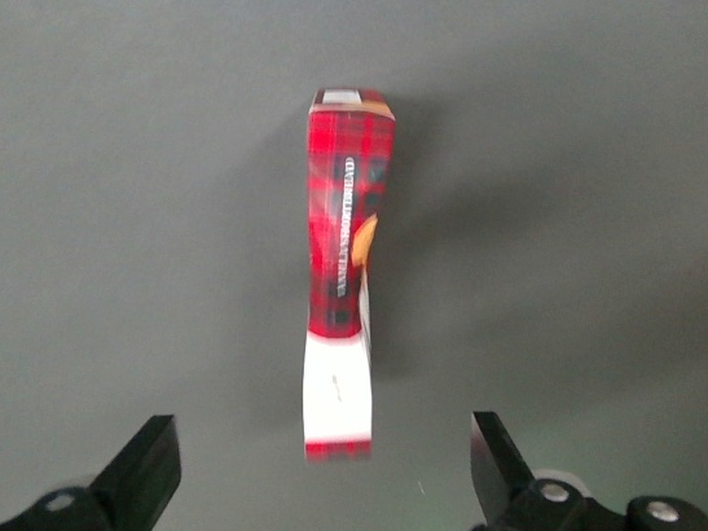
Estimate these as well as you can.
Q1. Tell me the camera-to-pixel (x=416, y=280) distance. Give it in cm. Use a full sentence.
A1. Pixel (x=416, y=280) appears at a camera distance of 37.6 centimeters.

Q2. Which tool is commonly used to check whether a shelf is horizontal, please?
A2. A spirit level

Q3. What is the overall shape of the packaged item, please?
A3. Long and narrow

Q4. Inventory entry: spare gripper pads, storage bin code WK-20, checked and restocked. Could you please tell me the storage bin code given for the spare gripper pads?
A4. WK-20

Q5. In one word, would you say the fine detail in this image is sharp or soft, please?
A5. Soft

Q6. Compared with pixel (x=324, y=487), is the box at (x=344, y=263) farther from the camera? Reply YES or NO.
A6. NO

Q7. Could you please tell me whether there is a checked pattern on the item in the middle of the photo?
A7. Yes, it has a checked pattern.

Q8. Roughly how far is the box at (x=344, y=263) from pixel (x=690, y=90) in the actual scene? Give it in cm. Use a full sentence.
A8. Pixel (x=690, y=90) lies at a distance from the box at (x=344, y=263) of about 27.2 centimeters.

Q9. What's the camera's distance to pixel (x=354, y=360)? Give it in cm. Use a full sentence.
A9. Pixel (x=354, y=360) has a depth from the camera of 28.8 centimeters.

